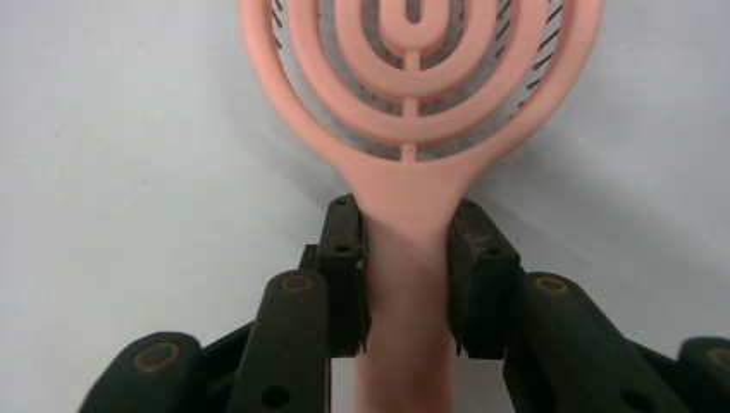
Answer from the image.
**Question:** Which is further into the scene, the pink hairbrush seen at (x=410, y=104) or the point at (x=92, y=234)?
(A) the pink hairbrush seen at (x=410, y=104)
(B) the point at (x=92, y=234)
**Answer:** (B)

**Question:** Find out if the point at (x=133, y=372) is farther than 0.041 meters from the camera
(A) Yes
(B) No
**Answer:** (A)

